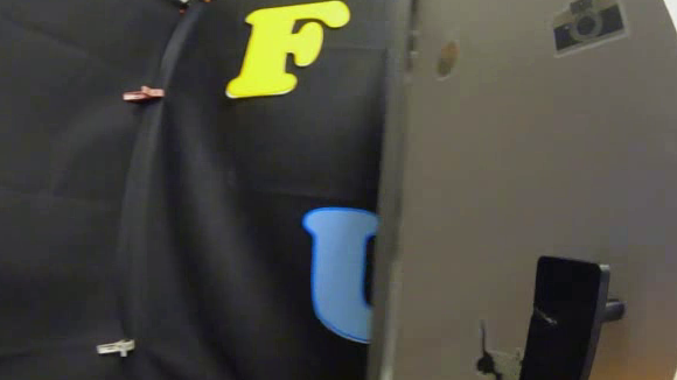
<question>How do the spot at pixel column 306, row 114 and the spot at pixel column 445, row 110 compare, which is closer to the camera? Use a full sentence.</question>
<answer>For the spot at pixel column 306, row 114 versus the spot at pixel column 445, row 110, closer to the camera is the spot at pixel column 445, row 110.</answer>
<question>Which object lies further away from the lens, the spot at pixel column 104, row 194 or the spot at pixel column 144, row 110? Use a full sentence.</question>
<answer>Of the pair the spot at pixel column 104, row 194 and the spot at pixel column 144, row 110, the one farther out is the spot at pixel column 144, row 110.</answer>
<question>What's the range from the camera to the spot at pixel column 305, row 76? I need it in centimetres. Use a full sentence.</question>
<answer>The range from the camera to the spot at pixel column 305, row 76 is 87.7cm.</answer>
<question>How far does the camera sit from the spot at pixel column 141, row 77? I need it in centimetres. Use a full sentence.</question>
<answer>The spot at pixel column 141, row 77 has a depth from the camera of 90.3cm.</answer>
